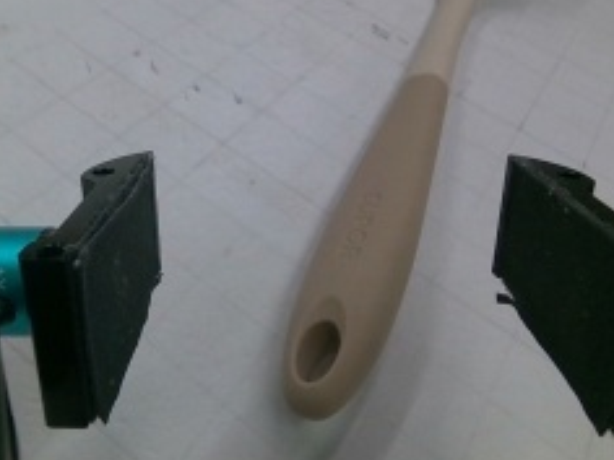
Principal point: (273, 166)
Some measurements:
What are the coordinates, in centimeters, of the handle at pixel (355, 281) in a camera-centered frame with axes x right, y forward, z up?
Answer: (1.9, 12.9, -2.6)
